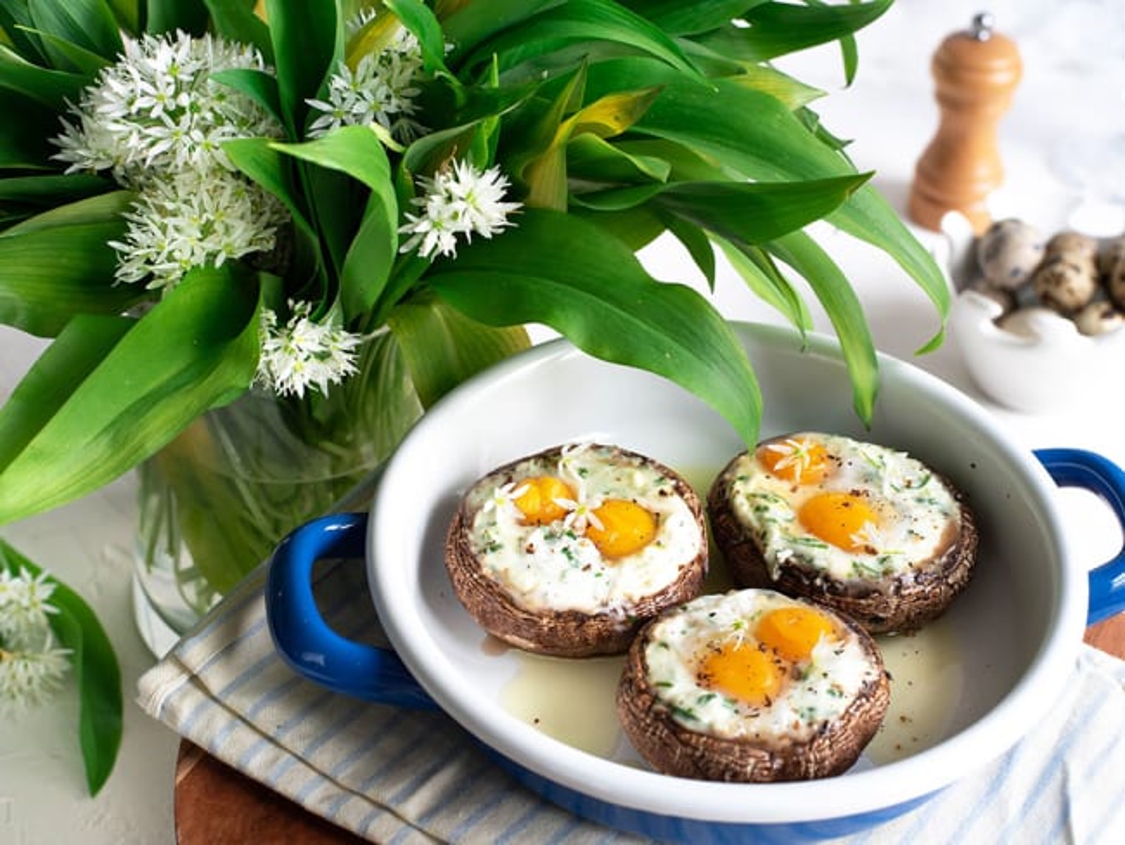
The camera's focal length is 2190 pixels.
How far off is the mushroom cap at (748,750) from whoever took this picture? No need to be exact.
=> 0.65 m
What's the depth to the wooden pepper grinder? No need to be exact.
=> 1.05 m
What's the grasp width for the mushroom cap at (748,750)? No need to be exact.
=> 0.08 m
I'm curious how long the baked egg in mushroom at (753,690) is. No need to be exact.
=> 0.08 m
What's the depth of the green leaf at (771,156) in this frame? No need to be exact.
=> 0.71 m
